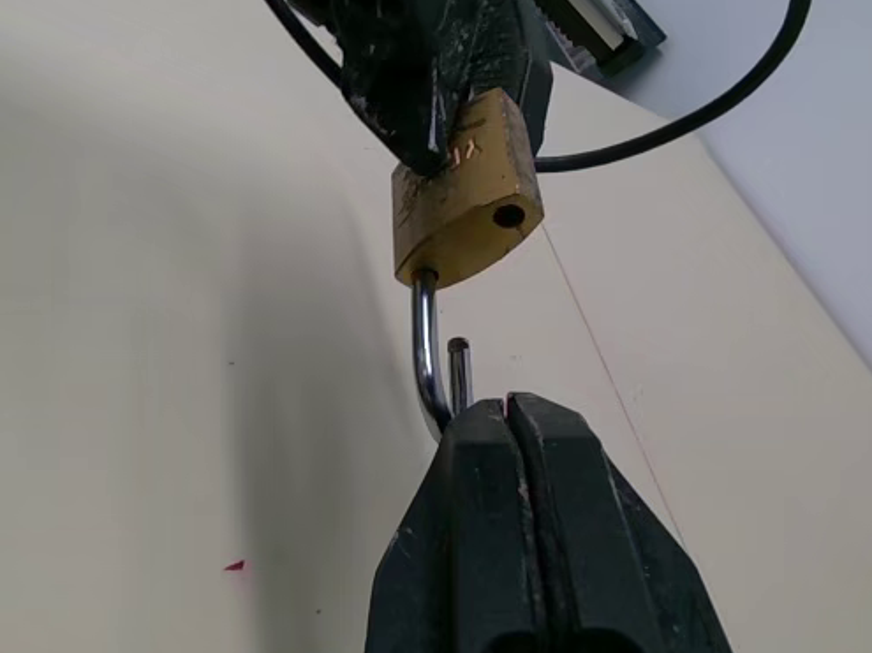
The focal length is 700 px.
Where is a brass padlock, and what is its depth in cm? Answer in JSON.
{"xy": [467, 196], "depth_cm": 11.5}
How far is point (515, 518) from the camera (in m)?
0.07
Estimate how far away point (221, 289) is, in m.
0.27
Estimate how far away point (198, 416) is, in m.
0.23
